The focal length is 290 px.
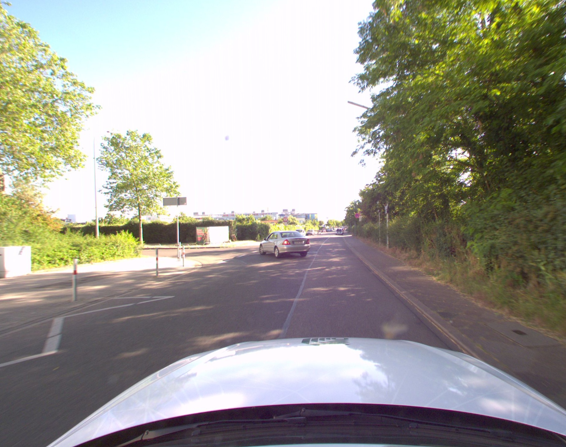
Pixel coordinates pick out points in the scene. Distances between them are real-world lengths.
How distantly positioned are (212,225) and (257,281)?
27250 millimetres

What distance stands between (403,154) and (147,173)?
88.3 ft

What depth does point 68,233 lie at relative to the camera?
17.5 metres

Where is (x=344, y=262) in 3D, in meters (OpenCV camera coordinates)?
(2.65, 1.60, 11.74)

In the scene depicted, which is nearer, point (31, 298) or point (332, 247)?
point (31, 298)

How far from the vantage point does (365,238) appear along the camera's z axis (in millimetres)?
28236

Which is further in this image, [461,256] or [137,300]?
[461,256]

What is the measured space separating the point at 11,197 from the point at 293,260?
16726mm

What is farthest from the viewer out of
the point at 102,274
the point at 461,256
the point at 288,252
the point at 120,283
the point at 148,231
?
the point at 148,231

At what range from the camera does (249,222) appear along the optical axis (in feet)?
155

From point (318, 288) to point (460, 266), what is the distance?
12.0 feet

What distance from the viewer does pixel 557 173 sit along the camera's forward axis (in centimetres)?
450

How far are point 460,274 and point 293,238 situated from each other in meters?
8.82

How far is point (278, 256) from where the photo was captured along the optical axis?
15.0m

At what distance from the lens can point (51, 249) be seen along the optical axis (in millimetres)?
13801

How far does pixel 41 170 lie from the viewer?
1926 centimetres

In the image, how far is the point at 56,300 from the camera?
7300mm

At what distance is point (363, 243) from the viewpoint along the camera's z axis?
23.2m

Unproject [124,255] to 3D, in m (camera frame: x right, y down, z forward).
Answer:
(-8.96, 1.87, 17.97)

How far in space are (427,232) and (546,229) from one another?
6331mm

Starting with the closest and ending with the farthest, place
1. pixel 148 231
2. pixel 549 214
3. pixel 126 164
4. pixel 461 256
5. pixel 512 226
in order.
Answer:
pixel 549 214 < pixel 512 226 < pixel 461 256 < pixel 126 164 < pixel 148 231

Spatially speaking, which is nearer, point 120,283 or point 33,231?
point 120,283

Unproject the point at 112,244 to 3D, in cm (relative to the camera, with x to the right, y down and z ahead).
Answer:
(-912, 117, 1712)
